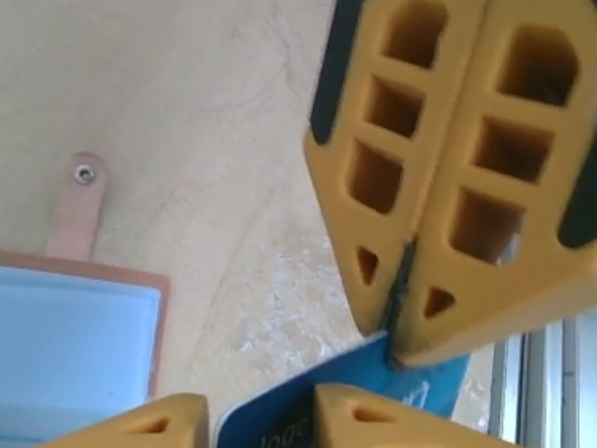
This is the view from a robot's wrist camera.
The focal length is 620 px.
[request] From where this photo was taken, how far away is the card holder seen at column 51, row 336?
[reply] 10.6 in
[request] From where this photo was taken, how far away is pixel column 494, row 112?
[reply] 3.5 in
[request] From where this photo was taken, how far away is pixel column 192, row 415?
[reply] 3.2 in
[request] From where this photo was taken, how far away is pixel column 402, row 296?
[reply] 4.0 in
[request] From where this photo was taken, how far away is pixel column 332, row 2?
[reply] 17.5 in
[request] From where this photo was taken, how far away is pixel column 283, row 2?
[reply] 16.9 in
